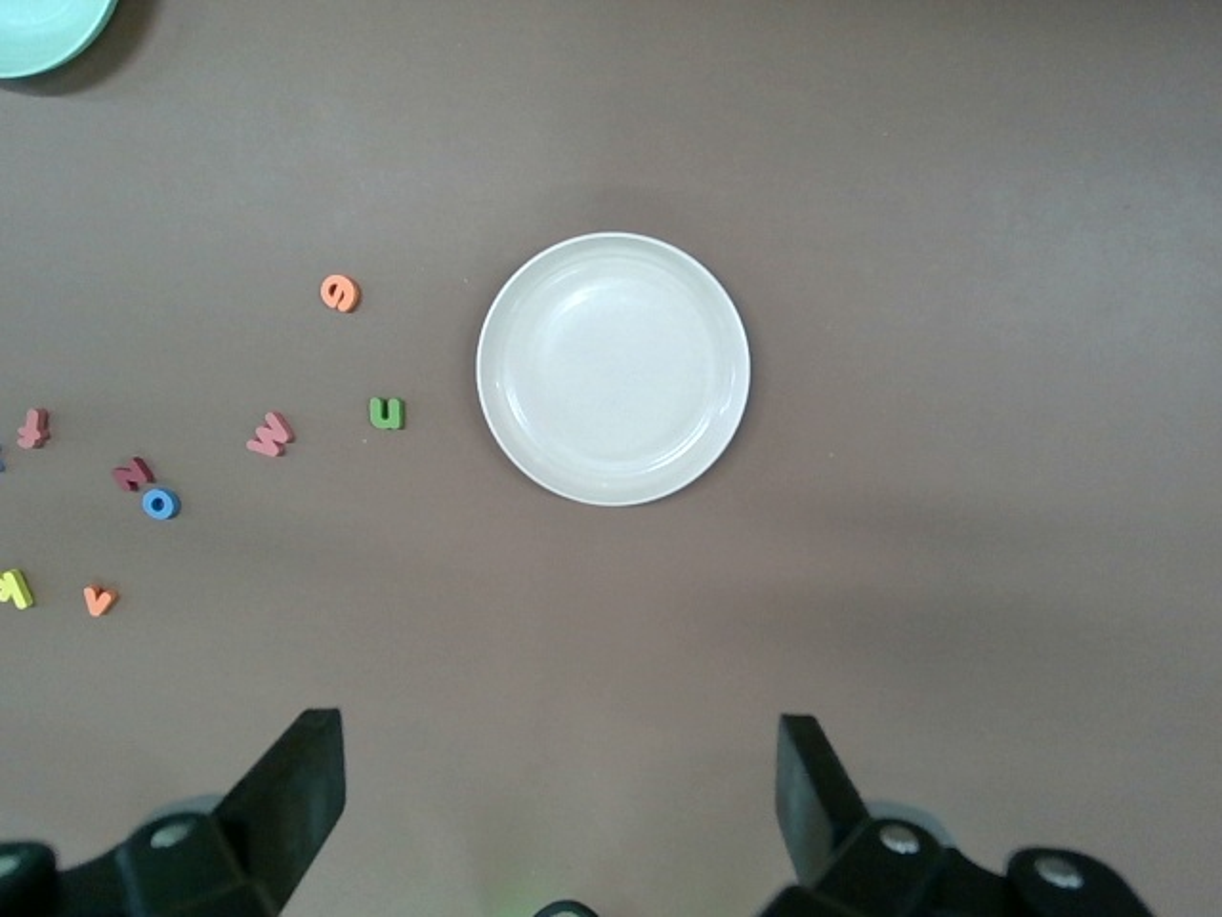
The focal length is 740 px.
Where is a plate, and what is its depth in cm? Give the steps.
Pixel: (613, 362)
Opposite edges: (478, 369), (749, 369)
Size in pixels = 749 - 478 = 271 px
Real size ≈ 19.8 cm
Distance from the camera = focal length · real size / size in pixels = 740 · 19.8 / 271 = 54.1 cm
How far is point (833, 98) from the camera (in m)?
0.517
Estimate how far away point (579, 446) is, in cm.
57.0
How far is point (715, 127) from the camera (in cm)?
52.4
